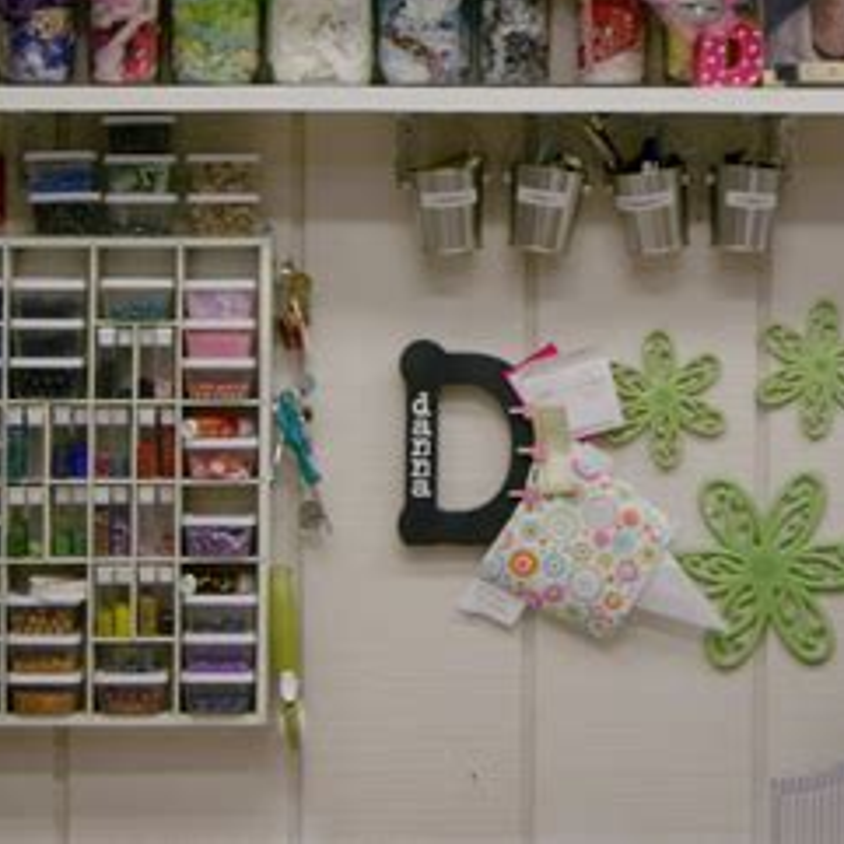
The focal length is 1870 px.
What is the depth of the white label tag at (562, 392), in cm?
224.8
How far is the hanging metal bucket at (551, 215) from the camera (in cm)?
219.1
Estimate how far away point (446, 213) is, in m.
2.186
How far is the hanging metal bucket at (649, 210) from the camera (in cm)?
220.3
